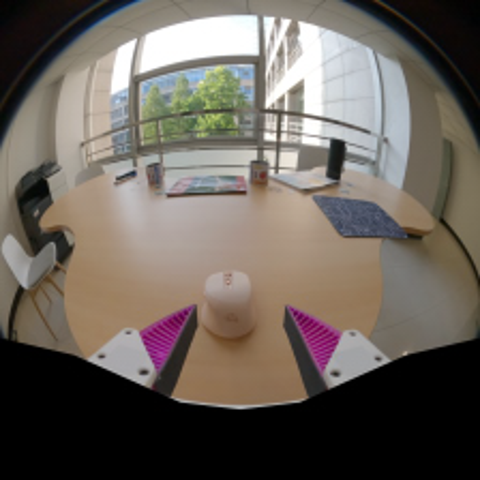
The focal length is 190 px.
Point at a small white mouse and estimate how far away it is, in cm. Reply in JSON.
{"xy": [226, 311], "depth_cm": 21.1}
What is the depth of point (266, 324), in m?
0.234
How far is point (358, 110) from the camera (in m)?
1.791
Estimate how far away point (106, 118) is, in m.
1.700
